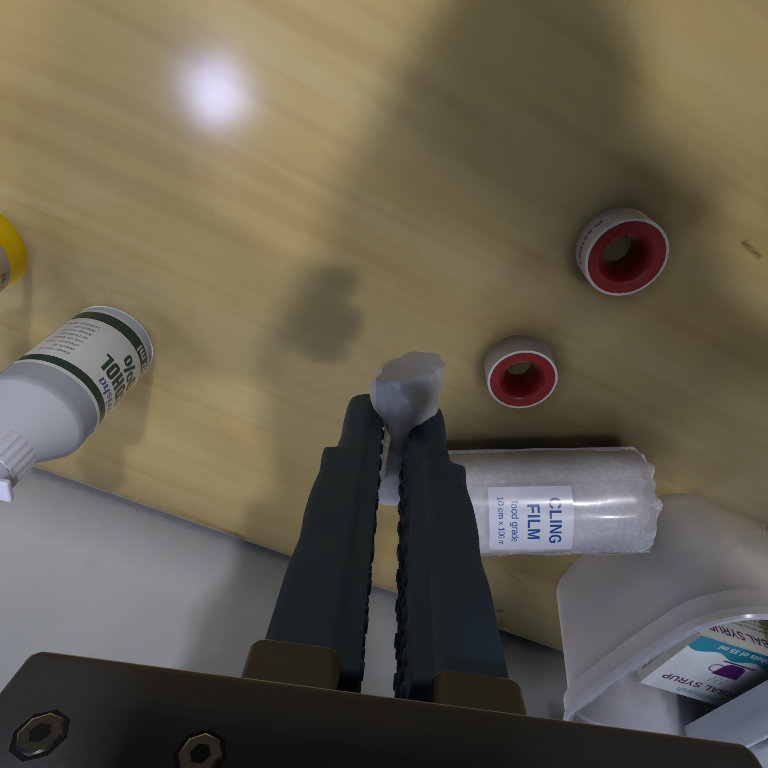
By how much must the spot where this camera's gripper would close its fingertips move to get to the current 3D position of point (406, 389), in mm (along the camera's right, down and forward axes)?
(3, -11, -29)

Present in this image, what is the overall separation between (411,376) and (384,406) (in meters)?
0.011

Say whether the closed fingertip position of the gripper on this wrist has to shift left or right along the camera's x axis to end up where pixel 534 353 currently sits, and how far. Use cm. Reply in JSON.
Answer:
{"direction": "right", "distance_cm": 6.7}

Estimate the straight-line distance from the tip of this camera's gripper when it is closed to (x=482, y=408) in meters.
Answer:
0.124

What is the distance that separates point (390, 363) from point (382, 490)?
0.038m

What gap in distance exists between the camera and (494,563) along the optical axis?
35.0 cm

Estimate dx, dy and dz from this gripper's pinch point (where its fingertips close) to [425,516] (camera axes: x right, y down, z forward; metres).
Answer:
(0.006, 0.015, -0.060)

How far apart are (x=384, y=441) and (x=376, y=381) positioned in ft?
0.126

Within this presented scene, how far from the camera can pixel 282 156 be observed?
0.718 feet

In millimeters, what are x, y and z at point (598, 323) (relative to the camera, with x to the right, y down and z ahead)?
(103, -29, 250)

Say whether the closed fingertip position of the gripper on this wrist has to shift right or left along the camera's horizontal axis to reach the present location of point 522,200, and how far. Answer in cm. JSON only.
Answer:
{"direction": "right", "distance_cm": 5.6}

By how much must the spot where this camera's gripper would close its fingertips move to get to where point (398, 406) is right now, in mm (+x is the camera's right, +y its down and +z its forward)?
(1, -6, -30)

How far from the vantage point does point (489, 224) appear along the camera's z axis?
228mm

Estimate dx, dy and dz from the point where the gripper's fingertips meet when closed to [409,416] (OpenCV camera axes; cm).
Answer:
(0.4, -0.4, -3.0)

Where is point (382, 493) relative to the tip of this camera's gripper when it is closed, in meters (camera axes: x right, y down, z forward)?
(-0.003, 0.020, -0.014)

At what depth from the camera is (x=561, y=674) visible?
390 millimetres

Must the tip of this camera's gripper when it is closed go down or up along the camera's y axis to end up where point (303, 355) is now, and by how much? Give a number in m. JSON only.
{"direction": "up", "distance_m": 0.027}

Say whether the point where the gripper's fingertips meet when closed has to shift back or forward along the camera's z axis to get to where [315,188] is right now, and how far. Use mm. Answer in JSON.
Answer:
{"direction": "forward", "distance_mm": 57}

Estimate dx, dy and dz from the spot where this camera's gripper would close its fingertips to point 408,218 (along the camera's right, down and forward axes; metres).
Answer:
(0.008, -0.085, 0.061)

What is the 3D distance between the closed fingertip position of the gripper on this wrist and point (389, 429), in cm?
2.7
